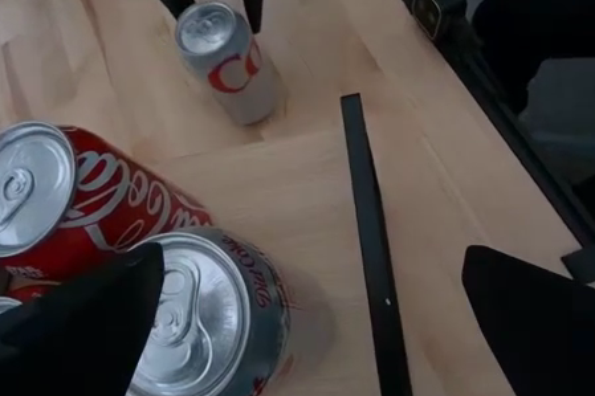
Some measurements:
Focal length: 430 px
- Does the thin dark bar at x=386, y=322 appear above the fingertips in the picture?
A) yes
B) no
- B)
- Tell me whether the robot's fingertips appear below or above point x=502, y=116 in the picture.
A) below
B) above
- A)
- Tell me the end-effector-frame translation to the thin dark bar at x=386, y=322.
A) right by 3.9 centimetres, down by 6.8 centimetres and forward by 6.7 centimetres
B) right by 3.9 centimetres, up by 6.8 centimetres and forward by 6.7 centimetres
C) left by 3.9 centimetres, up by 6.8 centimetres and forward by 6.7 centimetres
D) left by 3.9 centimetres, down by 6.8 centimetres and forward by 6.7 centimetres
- A)
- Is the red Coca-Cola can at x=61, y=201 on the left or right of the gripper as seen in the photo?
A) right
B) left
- B)
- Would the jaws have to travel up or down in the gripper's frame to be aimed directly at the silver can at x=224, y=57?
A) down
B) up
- B)
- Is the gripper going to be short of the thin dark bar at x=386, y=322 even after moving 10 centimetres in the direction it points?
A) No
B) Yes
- A)
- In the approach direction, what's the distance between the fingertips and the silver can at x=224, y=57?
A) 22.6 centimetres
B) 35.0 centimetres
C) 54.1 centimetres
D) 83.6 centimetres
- A)
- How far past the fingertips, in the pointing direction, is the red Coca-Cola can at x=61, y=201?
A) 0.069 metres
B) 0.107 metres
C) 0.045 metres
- C)
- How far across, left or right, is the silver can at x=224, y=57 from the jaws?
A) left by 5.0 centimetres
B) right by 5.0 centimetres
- A)
